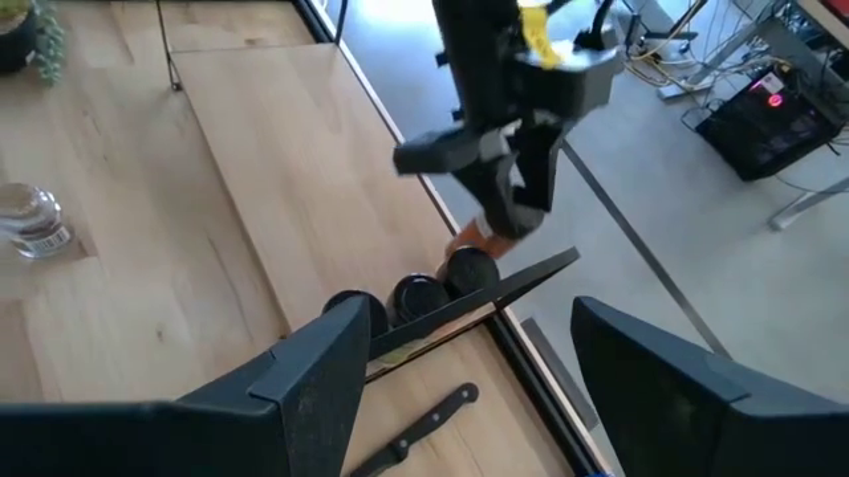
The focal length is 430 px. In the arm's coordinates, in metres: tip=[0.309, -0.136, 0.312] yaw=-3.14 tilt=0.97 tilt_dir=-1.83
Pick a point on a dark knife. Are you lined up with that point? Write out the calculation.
Dark knife: at (390, 456)
Spot straight below the gripper: (311, 451)
Error right in the image ≈ 0.068 m
Error up in the image ≈ -0.001 m
Image right, in the arm's axes = (cos(yaw), sin(yaw)) = (cos(-3.14), sin(-3.14)) = (-1.000, -0.002)
Image up, in the arm's axes = (-sin(yaw), cos(yaw)) = (0.002, -1.000)
Move = error right × image right + error up × image up = 0.068 × (-1.000, -0.002) + (-0.001) × (0.002, -1.000) = (-0.068, 0.001) m
New position = tip + move = (0.309, -0.136) + (-0.068, 0.001) = (0.241, -0.135) m
Distance to move = √((-0.068)² + 0.001²) = 0.068 m
Lined up (within 0.02 m)? 0.068 ≥ 0.02, so no
